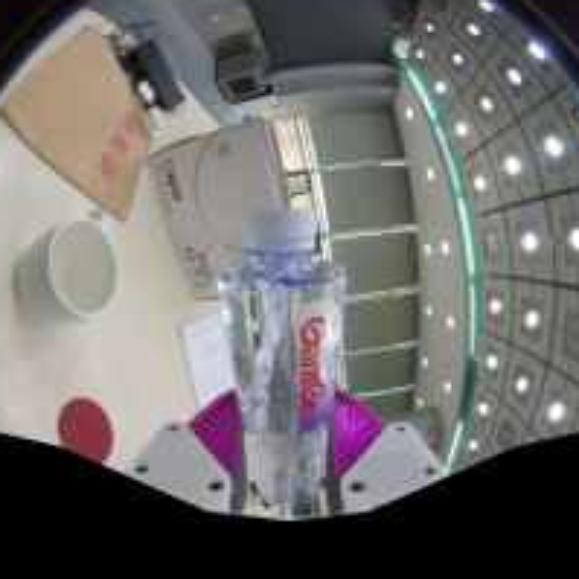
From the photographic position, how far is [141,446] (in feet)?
0.868

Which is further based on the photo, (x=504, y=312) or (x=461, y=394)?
(x=461, y=394)

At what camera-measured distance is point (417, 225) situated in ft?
15.267

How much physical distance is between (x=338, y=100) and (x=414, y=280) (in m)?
4.091

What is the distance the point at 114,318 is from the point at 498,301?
10.808 ft

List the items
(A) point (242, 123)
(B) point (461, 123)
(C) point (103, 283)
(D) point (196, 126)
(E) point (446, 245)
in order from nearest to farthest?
(C) point (103, 283) < (A) point (242, 123) < (D) point (196, 126) < (B) point (461, 123) < (E) point (446, 245)

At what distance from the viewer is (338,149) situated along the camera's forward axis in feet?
14.830

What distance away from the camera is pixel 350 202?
4.827 metres

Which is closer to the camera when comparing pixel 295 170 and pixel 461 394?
pixel 461 394

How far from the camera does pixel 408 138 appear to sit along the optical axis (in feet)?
12.702

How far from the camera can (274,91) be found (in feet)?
10.074

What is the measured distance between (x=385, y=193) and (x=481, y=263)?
2.758 m

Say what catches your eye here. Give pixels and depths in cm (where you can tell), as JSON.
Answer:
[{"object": "small red disc", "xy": [85, 426]}, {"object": "brown cardboard box", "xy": [80, 106]}, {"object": "dark panel", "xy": [333, 10]}, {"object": "curved green strip", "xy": [464, 199], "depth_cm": 261.2}, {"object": "white box", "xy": [219, 170], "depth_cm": 36.8}]

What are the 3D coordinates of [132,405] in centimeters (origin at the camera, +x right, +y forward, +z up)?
(-22.1, 27.8, -16.4)

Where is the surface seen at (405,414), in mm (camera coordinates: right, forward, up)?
(2353, 4295, -2530)

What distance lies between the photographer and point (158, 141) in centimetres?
39.5

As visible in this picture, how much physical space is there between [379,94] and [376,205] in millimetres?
2350

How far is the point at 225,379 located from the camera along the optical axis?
59.7 cm
